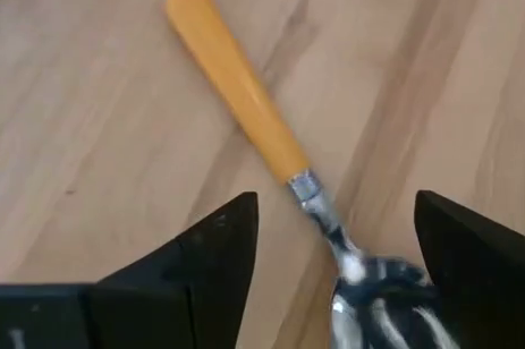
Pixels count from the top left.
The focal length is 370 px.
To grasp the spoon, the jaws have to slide right.
